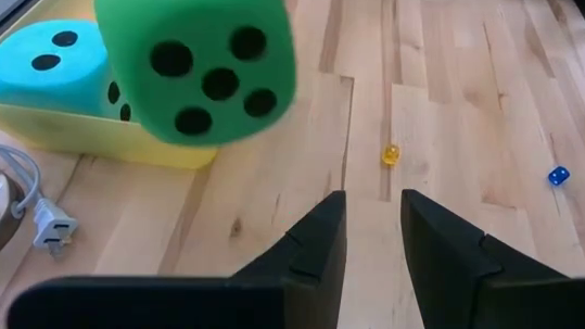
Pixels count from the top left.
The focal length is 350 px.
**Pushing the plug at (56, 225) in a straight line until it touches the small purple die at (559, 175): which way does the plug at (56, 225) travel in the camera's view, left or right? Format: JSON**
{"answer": "right"}

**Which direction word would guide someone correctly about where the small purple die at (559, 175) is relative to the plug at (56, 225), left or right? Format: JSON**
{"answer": "right"}

